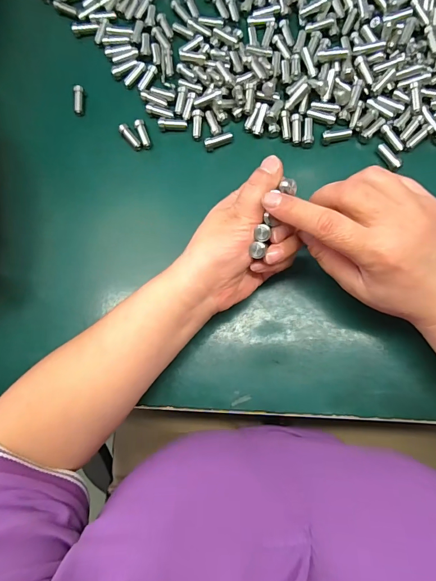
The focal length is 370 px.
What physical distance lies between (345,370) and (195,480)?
148mm

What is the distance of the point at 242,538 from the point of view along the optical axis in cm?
20.6

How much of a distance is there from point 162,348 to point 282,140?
8.68 inches

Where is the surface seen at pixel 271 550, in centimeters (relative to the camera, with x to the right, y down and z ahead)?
(3.0, 14.3, 20.1)

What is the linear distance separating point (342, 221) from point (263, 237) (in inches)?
2.08

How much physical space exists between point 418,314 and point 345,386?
0.09m

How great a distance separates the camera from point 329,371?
0.30m

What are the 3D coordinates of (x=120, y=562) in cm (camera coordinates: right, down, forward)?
(-5.1, 14.2, 19.0)

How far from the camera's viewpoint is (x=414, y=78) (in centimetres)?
33.0

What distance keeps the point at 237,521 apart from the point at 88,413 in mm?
122

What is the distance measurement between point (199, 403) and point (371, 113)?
0.977ft

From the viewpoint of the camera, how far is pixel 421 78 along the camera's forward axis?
0.33 m

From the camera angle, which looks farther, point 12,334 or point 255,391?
point 12,334

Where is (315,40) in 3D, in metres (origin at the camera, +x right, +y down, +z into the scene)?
(0.093, -0.237, 0.348)

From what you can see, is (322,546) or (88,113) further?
(88,113)

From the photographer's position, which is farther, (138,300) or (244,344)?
(244,344)

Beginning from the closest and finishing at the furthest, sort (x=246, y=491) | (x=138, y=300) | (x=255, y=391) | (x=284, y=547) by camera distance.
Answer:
(x=284, y=547)
(x=246, y=491)
(x=138, y=300)
(x=255, y=391)

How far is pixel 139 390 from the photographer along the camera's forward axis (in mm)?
276

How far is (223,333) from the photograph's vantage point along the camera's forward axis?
31.4cm

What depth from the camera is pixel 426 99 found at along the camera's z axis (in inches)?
12.97

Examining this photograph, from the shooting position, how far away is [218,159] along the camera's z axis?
0.35 m

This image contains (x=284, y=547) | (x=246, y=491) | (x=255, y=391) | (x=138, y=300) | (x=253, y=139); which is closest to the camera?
(x=284, y=547)

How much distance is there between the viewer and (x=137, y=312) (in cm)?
26.0
